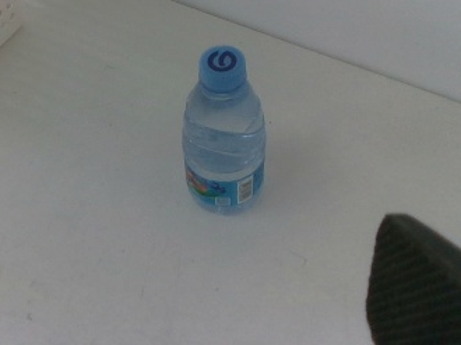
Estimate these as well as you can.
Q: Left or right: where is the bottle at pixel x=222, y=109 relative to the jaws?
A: Right
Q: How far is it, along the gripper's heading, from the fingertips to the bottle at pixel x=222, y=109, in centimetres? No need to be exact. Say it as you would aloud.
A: Thirty centimetres
